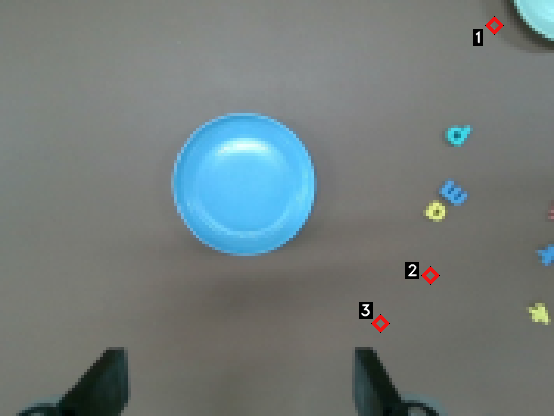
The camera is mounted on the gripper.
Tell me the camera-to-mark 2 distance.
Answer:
approx. 590 mm
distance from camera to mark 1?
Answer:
approx. 538 mm
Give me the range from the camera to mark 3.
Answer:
approx. 600 mm
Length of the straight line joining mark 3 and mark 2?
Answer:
approx. 107 mm
